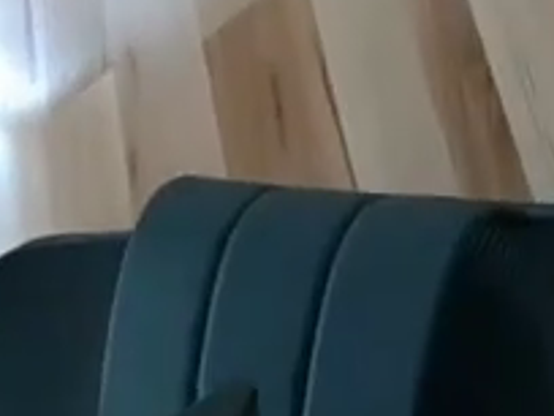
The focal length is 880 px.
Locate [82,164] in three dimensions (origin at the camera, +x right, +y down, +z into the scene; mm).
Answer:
(-68, -15, 325)

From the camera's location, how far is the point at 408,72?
0.226 metres

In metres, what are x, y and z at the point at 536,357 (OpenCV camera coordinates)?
(0.045, 0.026, 0.148)

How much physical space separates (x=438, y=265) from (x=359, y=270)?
0.014 metres

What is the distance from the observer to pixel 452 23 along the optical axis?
0.719 ft

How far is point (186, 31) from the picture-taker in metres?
0.297

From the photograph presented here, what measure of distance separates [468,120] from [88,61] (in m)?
0.173

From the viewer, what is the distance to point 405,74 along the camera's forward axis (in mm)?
227

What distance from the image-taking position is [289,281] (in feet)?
0.523

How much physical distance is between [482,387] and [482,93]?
0.286 ft

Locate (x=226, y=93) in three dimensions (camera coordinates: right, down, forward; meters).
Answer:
(-0.014, -0.034, 0.276)

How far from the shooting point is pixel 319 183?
240 mm

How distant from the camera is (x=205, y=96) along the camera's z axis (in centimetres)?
28.3

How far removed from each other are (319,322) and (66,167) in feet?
0.657

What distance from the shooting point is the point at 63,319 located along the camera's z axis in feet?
0.839

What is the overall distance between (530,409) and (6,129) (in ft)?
0.911

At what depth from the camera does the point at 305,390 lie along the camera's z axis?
0.496 feet
